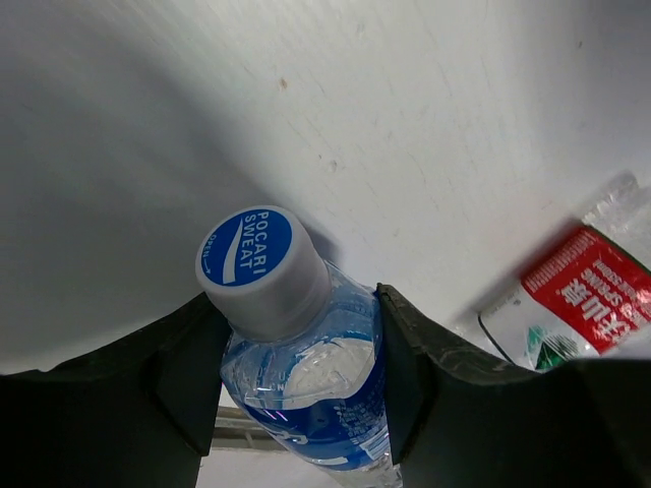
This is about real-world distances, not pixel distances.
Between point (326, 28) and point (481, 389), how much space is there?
0.090 m

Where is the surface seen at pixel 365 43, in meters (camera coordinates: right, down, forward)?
(0.013, -0.055, 0.107)

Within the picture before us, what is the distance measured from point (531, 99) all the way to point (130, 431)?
0.540 feet

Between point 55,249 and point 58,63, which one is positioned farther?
point 55,249

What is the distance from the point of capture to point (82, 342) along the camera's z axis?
0.140 meters

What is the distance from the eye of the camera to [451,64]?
0.123 meters

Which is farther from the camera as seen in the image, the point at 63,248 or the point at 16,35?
the point at 63,248

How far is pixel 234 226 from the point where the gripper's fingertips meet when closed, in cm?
4.9

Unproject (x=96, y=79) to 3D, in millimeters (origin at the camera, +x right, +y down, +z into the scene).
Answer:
(-48, -37, 86)

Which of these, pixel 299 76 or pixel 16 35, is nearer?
pixel 16 35

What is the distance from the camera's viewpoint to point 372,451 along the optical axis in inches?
5.21

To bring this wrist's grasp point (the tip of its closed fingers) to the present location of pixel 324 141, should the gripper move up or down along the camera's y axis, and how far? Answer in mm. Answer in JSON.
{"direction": "up", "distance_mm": 50}

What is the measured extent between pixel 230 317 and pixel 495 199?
141mm

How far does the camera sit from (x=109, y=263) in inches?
4.80

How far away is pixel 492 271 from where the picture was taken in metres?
0.244

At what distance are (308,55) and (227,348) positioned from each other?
90 mm

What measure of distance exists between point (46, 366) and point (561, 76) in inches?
8.51

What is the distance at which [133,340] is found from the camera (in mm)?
90

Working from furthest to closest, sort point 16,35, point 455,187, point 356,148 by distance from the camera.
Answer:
point 455,187 > point 356,148 > point 16,35

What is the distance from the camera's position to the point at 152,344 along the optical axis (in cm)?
8.7

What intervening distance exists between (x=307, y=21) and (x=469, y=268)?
0.172 metres

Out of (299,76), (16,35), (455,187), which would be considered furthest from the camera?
(455,187)

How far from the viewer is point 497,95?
14.1 centimetres

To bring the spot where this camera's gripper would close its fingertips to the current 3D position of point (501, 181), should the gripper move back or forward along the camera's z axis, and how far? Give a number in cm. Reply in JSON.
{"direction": "forward", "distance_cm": 3.0}

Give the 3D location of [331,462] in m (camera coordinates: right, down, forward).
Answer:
(0.004, 0.070, 0.129)

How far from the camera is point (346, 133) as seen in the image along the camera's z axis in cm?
12.5

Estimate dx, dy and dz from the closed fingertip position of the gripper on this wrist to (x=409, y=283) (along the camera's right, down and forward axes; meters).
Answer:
(0.053, 0.002, 0.060)
